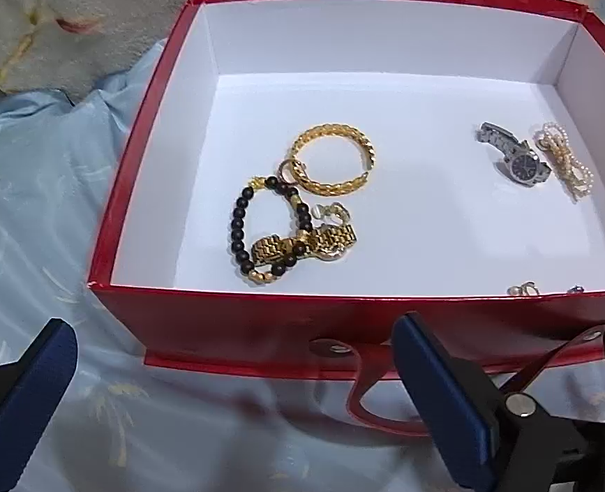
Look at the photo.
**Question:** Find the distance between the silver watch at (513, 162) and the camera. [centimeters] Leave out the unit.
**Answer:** 27.3

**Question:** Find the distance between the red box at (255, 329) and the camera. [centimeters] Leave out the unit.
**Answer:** 16.6

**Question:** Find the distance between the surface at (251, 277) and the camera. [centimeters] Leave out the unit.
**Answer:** 23.8

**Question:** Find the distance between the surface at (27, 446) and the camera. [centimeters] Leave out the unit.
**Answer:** 7.0

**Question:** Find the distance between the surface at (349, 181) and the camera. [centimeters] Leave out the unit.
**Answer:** 27.1

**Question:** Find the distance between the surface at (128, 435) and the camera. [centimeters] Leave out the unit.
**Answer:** 19.1

